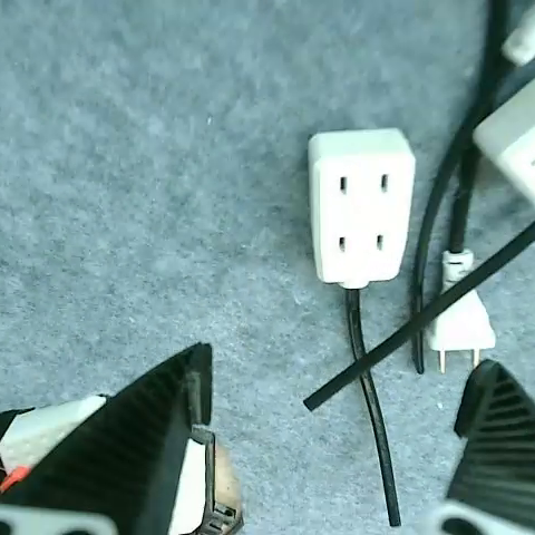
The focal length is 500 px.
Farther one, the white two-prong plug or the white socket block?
the white two-prong plug
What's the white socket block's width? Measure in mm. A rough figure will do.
approx. 31 mm
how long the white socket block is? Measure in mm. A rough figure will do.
approx. 52 mm
